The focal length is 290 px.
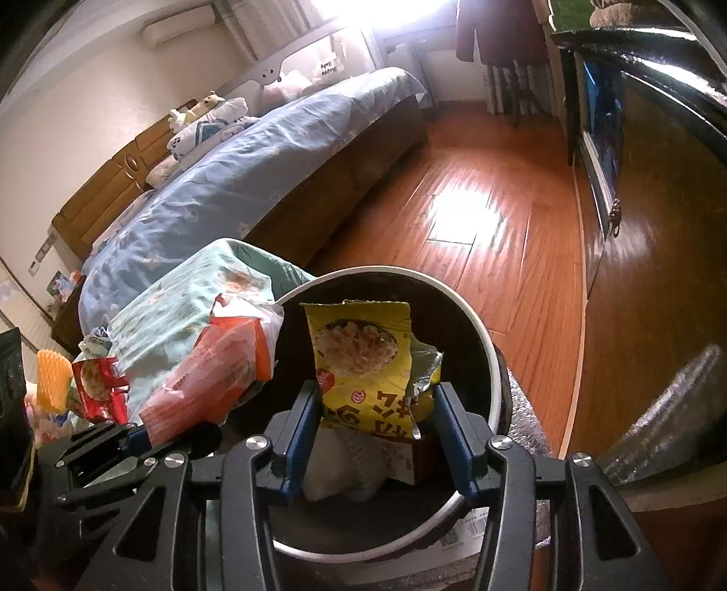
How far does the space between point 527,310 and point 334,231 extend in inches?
30.72

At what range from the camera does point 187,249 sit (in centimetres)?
58.4

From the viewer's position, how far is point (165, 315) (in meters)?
0.272

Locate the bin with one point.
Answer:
(494, 367)

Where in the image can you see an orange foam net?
(53,378)

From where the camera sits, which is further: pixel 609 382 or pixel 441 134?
pixel 441 134

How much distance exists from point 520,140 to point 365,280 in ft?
5.209

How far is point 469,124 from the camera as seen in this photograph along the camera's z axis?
1561mm

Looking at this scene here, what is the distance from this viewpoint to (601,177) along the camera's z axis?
42.7cm

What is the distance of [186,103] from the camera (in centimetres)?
195.0

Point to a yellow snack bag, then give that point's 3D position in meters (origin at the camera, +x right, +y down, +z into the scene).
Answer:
[365,362], at (0.001, 0.026, 0.112)

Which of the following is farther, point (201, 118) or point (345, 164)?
point (201, 118)

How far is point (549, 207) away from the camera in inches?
33.44

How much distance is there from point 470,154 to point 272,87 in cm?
150.0

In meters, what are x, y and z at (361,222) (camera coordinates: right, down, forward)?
(-0.010, -0.292, 1.136)

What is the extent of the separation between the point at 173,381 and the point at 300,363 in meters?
0.129

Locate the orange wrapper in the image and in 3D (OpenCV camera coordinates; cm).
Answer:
[217,371], at (-7.5, 3.8, 13.1)

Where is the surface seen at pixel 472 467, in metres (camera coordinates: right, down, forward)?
(0.030, 0.047, 0.066)

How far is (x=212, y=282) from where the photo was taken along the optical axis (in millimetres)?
279

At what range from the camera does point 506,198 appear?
959mm

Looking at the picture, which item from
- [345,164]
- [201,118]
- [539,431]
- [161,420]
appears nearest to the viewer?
[161,420]
